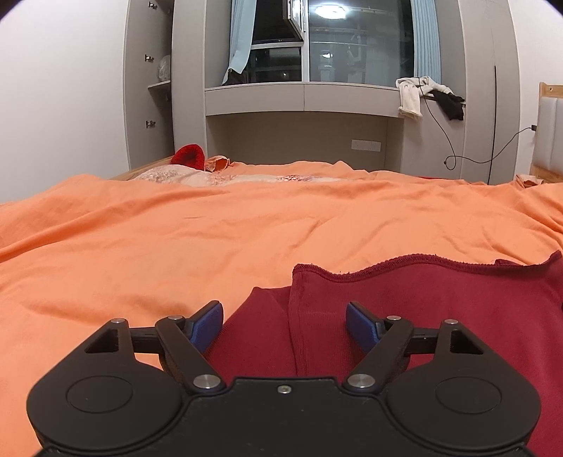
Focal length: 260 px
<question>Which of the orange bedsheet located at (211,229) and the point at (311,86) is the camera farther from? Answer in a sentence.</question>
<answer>My answer is the point at (311,86).</answer>
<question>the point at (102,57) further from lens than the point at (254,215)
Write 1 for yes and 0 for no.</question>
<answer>1</answer>
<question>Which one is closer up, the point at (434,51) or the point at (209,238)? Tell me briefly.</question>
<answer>the point at (209,238)</answer>
